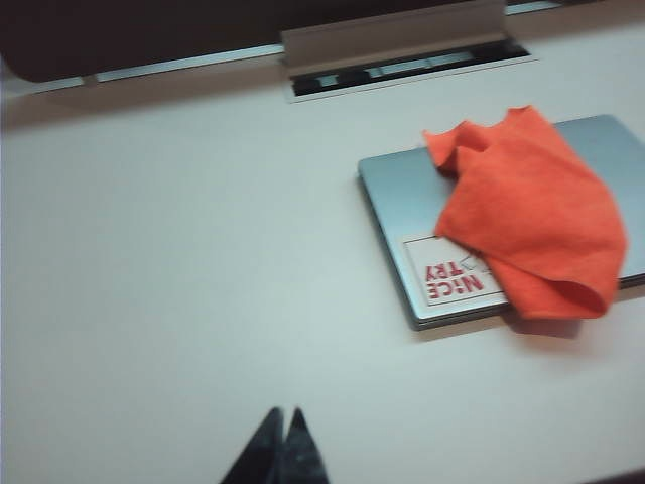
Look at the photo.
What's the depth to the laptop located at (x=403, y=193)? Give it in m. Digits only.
0.496
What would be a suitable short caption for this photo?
An orange cloth draped over a closed laptop.
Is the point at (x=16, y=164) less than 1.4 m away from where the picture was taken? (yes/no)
yes
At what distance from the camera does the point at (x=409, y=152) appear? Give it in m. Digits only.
0.541
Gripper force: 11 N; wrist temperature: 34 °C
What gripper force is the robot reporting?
11 N
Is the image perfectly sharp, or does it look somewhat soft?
It looks somewhat soft and slightly blurry.
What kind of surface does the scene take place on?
It takes place on a smooth, plain white tabletop.
